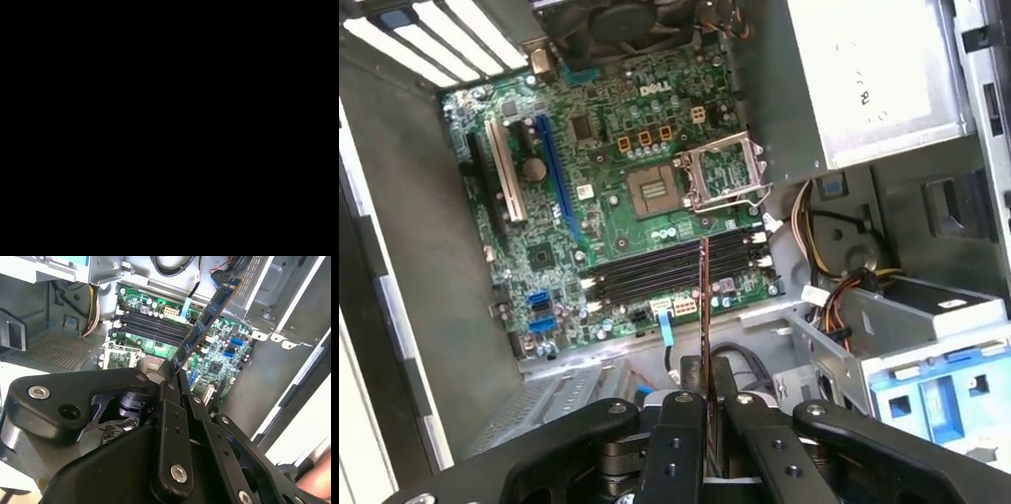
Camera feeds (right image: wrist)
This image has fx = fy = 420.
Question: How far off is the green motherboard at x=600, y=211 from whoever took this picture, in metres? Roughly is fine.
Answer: 0.36 metres

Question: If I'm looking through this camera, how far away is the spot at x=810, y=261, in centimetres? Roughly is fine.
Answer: 36 centimetres

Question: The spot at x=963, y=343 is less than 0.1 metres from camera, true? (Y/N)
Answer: N

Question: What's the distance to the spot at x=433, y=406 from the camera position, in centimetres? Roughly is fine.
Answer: 22 centimetres

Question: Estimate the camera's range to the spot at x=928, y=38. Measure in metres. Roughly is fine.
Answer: 0.22 metres

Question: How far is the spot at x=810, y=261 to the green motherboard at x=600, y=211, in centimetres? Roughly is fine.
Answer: 19 centimetres

